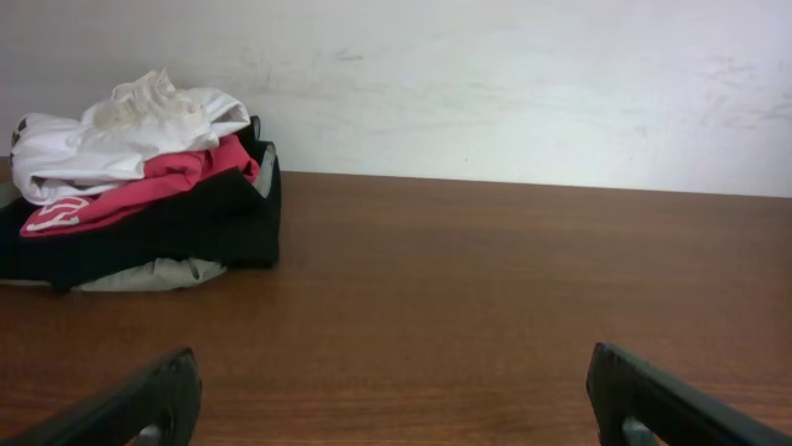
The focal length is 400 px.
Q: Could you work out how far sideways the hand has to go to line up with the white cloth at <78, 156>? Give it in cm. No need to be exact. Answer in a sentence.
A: The arm's lateral step to align the jaws with the white cloth at <78, 156> is 31 cm to the left.
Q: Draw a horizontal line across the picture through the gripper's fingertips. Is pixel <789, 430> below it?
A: Yes.
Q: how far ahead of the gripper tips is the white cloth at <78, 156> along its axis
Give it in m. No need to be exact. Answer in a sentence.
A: The forward offset of the white cloth at <78, 156> from the gripper's fingertips along the gripper's pointing direction is 0.31 m.
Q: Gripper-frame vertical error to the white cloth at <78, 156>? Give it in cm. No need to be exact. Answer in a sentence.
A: The up/down move of the end effector in its own frame that lines it up with the white cloth at <78, 156> is 4 cm down.
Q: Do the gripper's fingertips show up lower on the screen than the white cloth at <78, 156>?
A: Yes.
